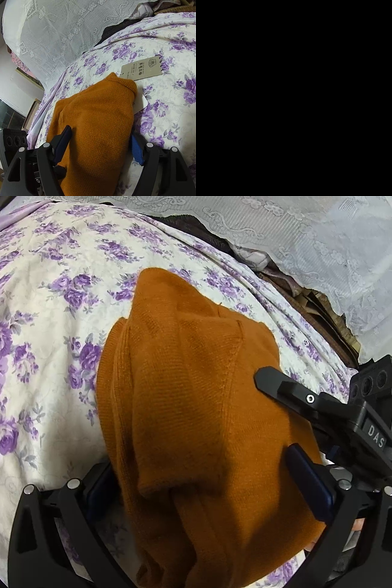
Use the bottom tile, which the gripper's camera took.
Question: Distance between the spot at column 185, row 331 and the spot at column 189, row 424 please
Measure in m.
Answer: It comes to 0.05 meters.

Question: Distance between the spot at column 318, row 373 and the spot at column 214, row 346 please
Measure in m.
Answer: It comes to 0.32 meters.

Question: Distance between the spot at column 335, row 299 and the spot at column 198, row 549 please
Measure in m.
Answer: It comes to 0.66 meters.

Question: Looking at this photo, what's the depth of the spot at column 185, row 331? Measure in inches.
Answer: Somewhere near 4 inches.

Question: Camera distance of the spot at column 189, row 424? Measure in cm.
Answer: 7 centimeters from the camera.

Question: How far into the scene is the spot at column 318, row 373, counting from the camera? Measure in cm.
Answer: Close to 31 centimeters.

